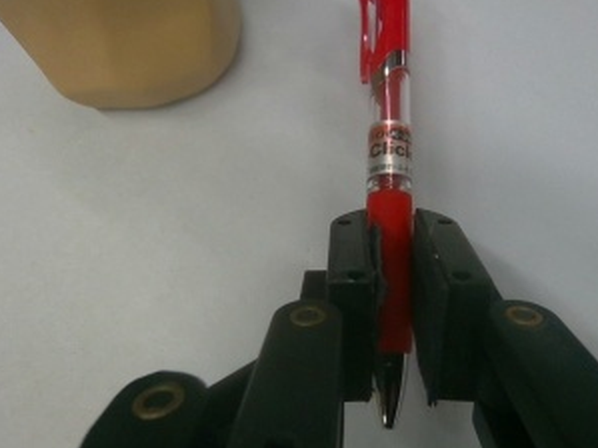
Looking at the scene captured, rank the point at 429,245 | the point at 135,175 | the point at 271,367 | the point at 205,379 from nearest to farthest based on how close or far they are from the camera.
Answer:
the point at 271,367, the point at 429,245, the point at 205,379, the point at 135,175

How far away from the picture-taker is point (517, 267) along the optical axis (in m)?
0.126

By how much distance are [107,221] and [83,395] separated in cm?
5.4

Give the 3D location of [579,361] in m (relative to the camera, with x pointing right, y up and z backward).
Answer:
(0.039, -0.019, -0.056)

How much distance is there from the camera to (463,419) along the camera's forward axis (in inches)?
4.48

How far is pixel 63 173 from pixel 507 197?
0.151 meters

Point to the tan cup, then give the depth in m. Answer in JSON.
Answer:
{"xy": [127, 35], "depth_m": 0.131}

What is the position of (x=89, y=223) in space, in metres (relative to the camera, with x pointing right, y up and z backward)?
(-0.069, 0.000, -0.152)

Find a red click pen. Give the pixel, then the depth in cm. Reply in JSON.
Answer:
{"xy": [389, 177], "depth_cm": 9.9}

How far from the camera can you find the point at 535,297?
0.402ft

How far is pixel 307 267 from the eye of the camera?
5.34 inches

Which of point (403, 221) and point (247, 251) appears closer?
point (403, 221)

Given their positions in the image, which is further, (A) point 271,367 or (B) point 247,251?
(B) point 247,251

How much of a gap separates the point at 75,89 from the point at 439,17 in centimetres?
13.3

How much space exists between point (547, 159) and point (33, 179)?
6.93 inches

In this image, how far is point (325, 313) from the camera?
73 mm

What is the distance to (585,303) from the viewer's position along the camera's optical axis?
12.0cm

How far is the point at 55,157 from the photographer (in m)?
0.163

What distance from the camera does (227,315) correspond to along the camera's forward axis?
0.134 meters
